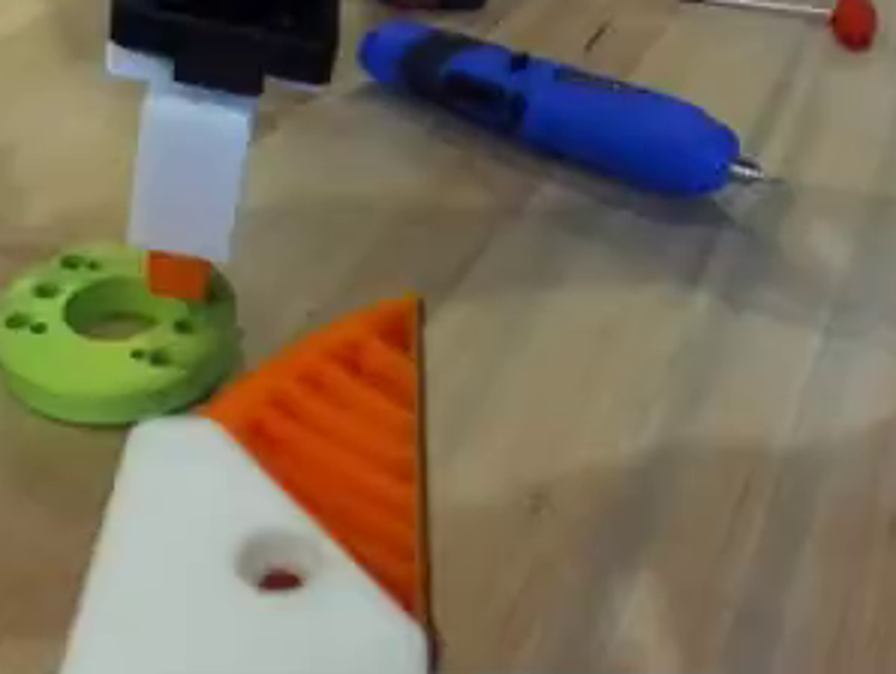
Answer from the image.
How long do you think the screwdriver at column 623, row 130 is, in cm? A rough figure will do. Tell me briefly.
Approximately 22cm.
Looking at the screwdriver at column 623, row 130, how wide is it, in cm? A rough figure will do. Tell me briefly.
4cm wide.
Let me know the depth of the green disc at column 115, row 356. (Unit: cm) A rough figure will do. Tell me briefly.
That's 39cm.
Camera-to-screwdriver at column 623, row 130 range, in cm? A rough figure will do. Tell me briefly.
Maybe 52cm.
